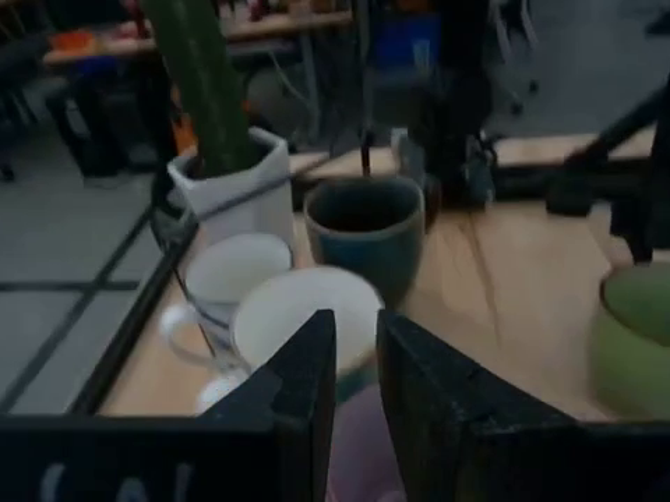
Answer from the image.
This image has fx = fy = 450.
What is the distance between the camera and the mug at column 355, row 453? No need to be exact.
about 24 cm
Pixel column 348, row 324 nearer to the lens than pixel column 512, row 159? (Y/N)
Y
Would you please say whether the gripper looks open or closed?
Slightly open, nearly closed
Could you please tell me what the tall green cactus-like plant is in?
A white pot
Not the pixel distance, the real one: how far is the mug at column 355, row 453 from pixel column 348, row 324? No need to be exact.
about 7 cm
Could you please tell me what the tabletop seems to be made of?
Wood
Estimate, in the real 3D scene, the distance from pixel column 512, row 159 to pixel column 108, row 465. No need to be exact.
about 72 cm
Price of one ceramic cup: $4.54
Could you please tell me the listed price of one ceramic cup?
$4.54
